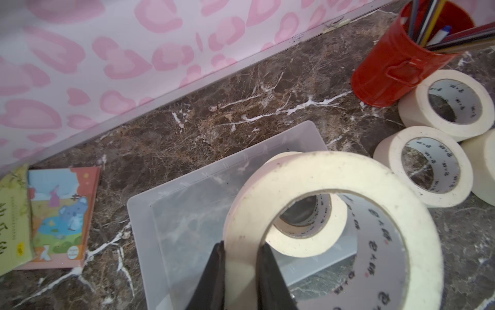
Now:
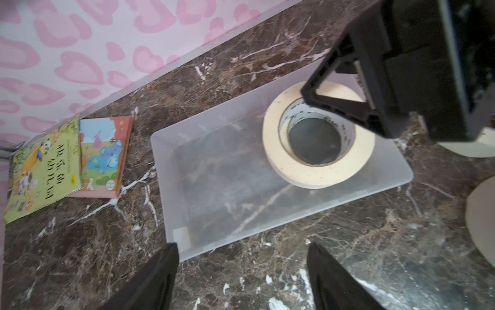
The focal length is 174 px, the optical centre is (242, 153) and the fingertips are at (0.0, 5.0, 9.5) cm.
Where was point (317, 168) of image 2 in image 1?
[301, 240]
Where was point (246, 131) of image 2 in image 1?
[229, 184]
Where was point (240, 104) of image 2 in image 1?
[224, 162]
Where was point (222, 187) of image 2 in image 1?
[206, 246]
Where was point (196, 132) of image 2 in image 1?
[177, 188]
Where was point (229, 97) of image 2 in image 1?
[210, 148]
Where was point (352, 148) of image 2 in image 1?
[330, 219]
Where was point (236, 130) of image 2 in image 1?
[218, 183]
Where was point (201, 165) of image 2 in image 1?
[182, 222]
